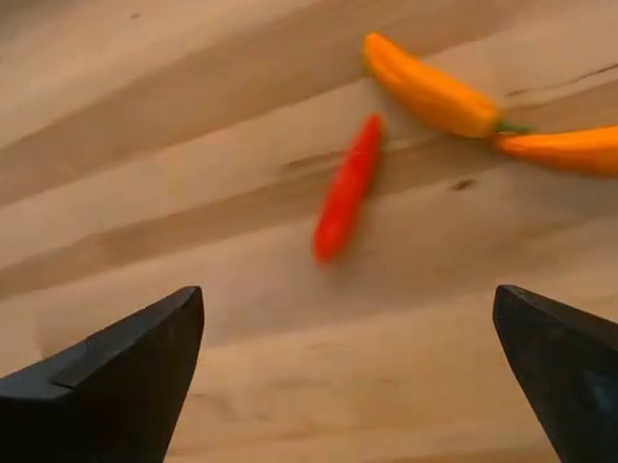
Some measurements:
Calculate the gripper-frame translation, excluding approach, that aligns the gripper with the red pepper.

0.0 cm left; 1.7 cm up

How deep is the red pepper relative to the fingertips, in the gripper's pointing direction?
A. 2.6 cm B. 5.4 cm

B. 5.4 cm

